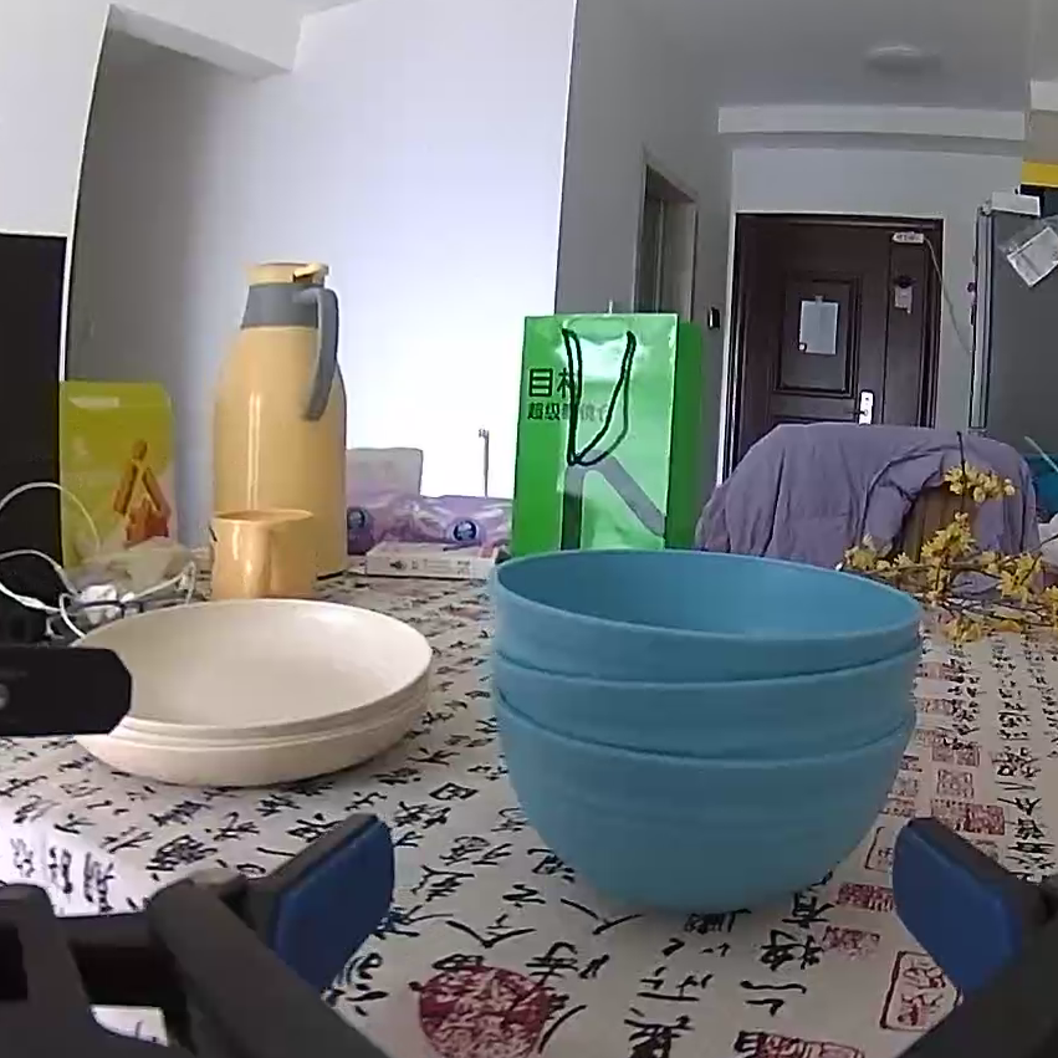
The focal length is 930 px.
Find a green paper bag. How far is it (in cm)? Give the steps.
Pixel: (606, 463)
Edges: (517, 432), (701, 438)
Size in pixels = sqrt((701 - 517)**2 + (438 - 432)**2) = 184 px
Physical size ~ 18.5 cm
Depth = focal length * physical size / size in pixels = 930 * 18.5 / 184 = 93.5 cm
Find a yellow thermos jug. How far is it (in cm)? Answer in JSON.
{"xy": [281, 395], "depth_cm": 79.9}
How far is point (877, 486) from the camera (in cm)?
145.4
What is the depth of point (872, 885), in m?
0.322
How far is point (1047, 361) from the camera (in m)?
2.991
